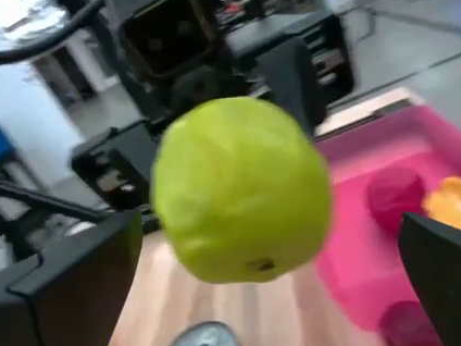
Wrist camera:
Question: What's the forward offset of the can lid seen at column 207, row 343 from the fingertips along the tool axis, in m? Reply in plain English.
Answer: Approx. 0.155 metres.

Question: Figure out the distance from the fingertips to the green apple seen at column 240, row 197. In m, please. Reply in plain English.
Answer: Around 0.013 metres to the green apple seen at column 240, row 197.

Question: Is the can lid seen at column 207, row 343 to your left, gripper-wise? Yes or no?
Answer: Yes.

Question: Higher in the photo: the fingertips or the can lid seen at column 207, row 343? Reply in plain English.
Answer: In the photo, the fingertips appear higher than the can lid seen at column 207, row 343.

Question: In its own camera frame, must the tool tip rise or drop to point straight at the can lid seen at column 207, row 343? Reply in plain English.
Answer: The gripper should go down.

